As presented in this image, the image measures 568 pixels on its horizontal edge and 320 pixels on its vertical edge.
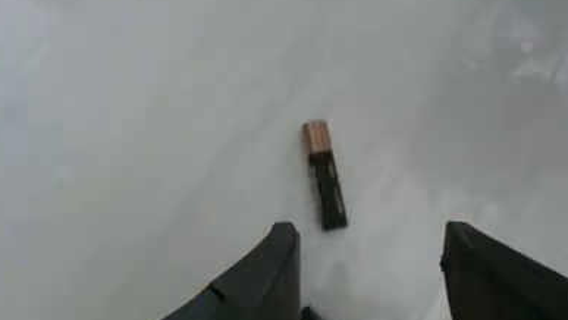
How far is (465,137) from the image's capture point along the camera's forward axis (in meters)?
0.202

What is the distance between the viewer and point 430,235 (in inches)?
7.43

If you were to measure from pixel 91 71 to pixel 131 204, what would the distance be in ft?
0.190

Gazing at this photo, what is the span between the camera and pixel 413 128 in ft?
0.661

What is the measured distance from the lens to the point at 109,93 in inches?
7.85

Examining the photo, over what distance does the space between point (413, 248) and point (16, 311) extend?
0.146m

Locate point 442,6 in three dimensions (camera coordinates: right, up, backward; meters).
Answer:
(0.075, 0.072, -0.220)

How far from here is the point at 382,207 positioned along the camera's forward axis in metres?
0.191

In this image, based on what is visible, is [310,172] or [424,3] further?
[424,3]

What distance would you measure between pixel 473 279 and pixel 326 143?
11.2cm

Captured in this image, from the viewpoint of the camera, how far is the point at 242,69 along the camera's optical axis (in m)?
0.205

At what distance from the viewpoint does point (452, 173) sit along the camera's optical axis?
19.7cm

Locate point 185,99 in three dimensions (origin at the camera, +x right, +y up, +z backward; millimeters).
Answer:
(-39, 25, -200)

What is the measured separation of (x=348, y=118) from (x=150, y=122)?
80 millimetres

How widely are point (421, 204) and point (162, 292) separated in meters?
0.106

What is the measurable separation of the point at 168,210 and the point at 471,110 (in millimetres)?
135

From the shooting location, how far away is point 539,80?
21.2 cm

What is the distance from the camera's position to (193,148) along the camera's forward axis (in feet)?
0.638

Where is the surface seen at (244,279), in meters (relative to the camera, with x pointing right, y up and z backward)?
(-0.006, -0.019, -0.077)
